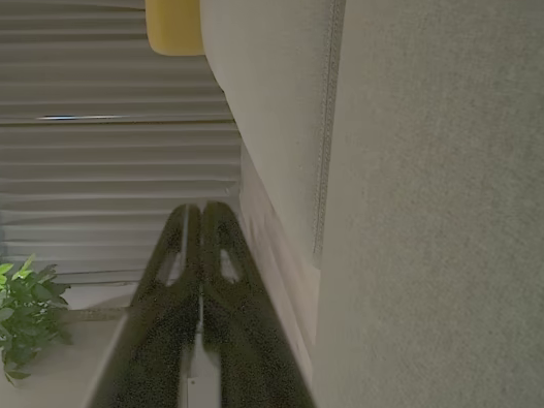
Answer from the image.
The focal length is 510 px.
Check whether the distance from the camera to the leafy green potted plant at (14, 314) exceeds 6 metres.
No
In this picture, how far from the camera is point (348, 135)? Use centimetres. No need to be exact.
37 centimetres
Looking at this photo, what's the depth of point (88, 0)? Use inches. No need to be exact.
132 inches
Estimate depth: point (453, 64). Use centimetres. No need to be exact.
23 centimetres
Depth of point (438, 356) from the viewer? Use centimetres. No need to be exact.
25 centimetres
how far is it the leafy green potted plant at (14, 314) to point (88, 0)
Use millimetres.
2229 millimetres
